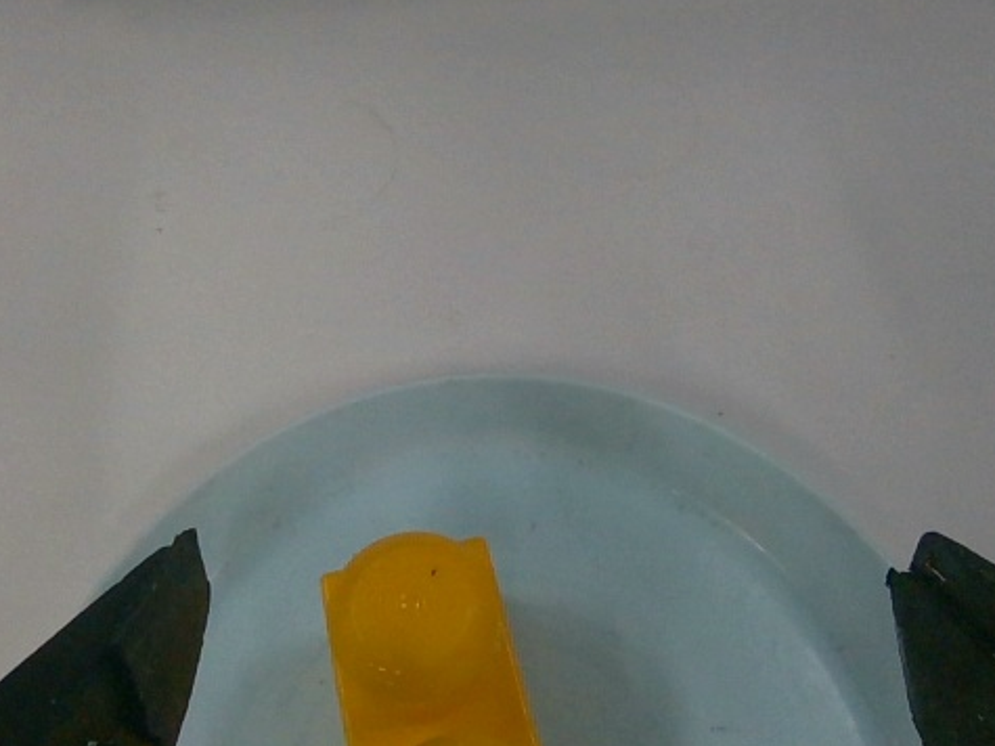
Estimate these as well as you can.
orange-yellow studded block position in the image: (438, 703)
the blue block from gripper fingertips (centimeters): no blue block in view
